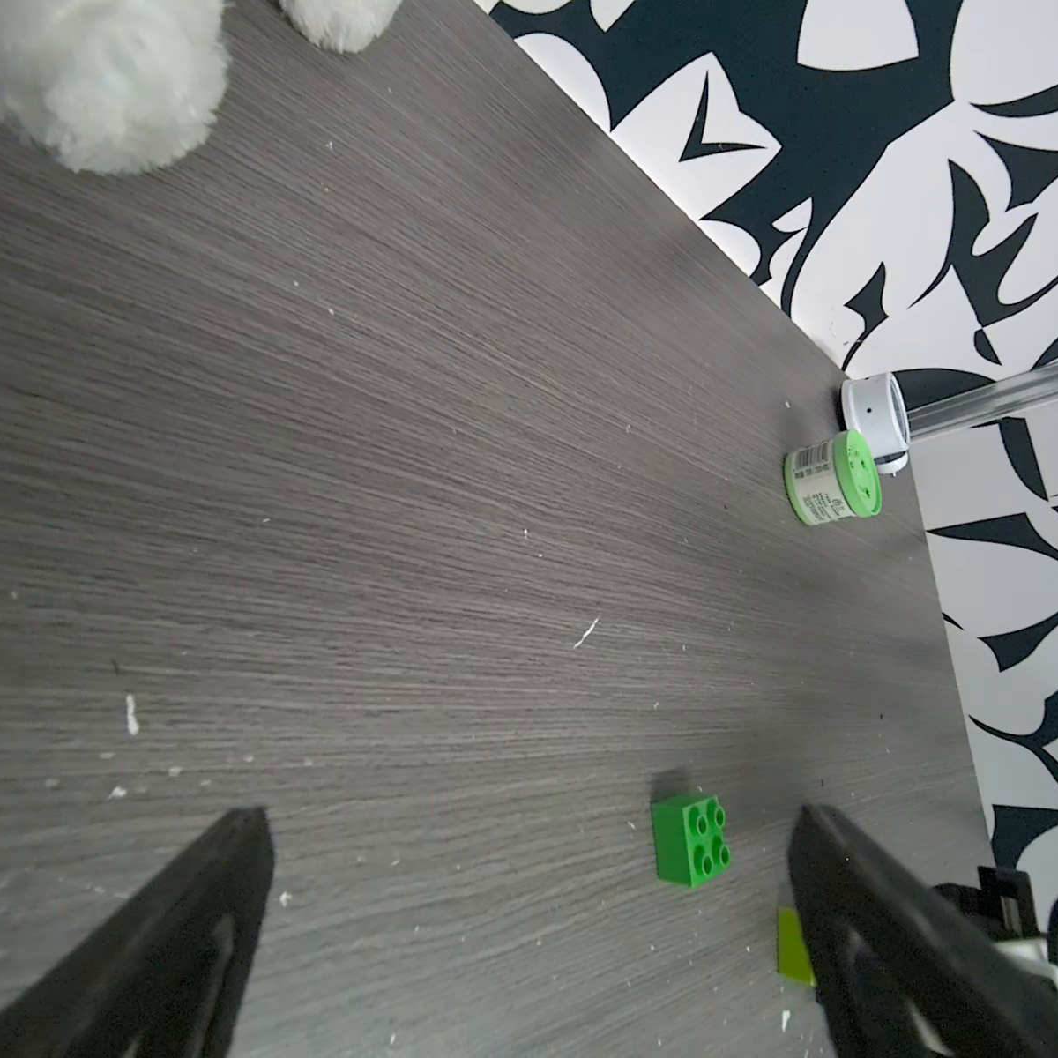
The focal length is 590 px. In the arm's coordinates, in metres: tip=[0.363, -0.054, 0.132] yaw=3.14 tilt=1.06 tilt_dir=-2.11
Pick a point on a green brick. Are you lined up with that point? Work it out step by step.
Green brick: pixel (689, 821)
Going straight down, the gripper lands at: (257, 807)
Offset right in the image ≈ 0.197 m
Offset up in the image ≈ -0.014 m
Image right, in the arm's axes = (cos(yaw), sin(yaw)) = (cos(3.14), sin(3.14)) = (-1.000, 0.002)
Image up, in the arm's axes = (-sin(yaw), cos(yaw)) = (-0.002, -1.000)
Move = offset right × image right + offset up × image up = 0.197 × (-1.000, 0.002) + (-0.014) × (-0.002, -1.000) = (-0.197, 0.014) m
Goal = tip + move = (0.363, -0.054) + (-0.197, 0.014) = (0.166, -0.040) m
Length of the move = √((-0.197)² + 0.014²) = 0.197 m
Lined up (within 0.02 m)? 0.197 ≥ 0.02, so no
